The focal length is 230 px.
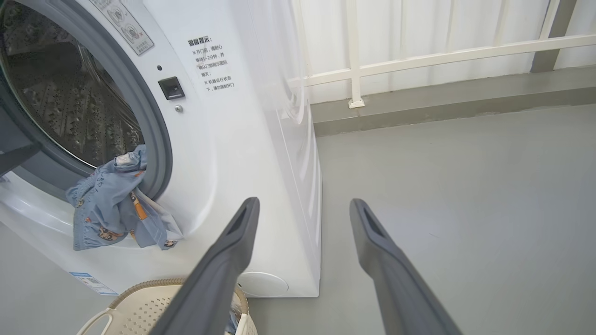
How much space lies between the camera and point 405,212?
588mm

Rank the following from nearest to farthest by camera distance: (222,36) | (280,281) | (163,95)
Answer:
(222,36), (163,95), (280,281)

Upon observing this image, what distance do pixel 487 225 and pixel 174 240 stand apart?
643 millimetres

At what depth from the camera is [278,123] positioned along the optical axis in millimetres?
275

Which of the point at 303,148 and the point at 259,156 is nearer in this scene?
the point at 259,156

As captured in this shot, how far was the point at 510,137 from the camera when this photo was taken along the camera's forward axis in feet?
2.350

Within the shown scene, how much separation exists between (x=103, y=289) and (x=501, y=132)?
1244mm

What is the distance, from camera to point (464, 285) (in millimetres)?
418

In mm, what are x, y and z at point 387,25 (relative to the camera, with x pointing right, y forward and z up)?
(317, 800, 506)

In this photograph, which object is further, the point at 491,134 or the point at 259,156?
the point at 491,134

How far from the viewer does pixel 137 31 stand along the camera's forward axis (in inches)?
8.19

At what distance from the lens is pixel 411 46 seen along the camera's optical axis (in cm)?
83.6

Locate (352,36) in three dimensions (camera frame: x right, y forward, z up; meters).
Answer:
(0.190, 0.800, 0.464)

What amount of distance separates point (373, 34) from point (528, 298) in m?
0.855

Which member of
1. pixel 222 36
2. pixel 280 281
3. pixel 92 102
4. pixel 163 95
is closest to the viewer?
pixel 222 36

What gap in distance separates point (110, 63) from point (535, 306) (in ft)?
2.306

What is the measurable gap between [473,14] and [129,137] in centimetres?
115.5

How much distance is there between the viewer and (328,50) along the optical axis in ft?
2.820

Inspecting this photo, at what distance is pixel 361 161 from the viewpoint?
80.7 cm

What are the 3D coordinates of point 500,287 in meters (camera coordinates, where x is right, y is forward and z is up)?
(0.370, 0.399, -0.221)

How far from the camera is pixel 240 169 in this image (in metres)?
0.271

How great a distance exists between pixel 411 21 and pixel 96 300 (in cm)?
128.5
